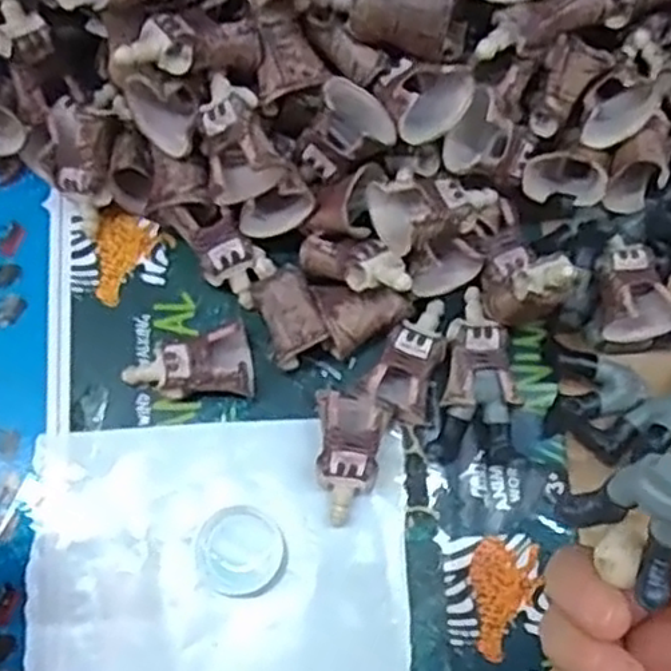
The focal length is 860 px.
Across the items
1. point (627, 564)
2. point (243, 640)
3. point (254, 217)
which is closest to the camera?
point (627, 564)

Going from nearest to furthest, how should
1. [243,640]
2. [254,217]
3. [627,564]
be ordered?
[627,564]
[243,640]
[254,217]

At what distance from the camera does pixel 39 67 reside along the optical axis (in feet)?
1.14

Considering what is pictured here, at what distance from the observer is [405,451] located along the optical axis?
1.088 ft

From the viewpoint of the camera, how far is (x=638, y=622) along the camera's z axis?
25.7 cm

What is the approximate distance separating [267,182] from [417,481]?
126mm

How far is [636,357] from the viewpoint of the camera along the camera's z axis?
13.45 inches

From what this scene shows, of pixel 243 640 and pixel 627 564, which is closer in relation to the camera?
pixel 627 564

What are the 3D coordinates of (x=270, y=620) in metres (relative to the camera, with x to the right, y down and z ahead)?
(-0.024, 0.105, 0.310)

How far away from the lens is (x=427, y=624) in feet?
1.02

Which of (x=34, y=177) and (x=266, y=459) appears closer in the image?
(x=266, y=459)

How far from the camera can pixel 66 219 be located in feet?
1.19

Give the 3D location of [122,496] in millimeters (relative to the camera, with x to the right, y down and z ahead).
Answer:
(-82, 62, 329)

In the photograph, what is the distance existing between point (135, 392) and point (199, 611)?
8.9 cm

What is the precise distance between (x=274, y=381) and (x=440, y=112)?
0.391ft

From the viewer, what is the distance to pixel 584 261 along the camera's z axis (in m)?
0.33

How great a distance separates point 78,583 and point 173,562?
3.8 centimetres

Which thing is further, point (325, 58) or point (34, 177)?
point (34, 177)

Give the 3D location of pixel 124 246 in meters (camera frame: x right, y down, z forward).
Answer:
(-0.086, -0.035, 0.359)

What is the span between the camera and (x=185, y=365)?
0.33 meters

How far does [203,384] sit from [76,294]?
0.228ft

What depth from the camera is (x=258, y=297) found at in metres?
0.34

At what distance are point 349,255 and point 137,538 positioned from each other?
0.436 feet
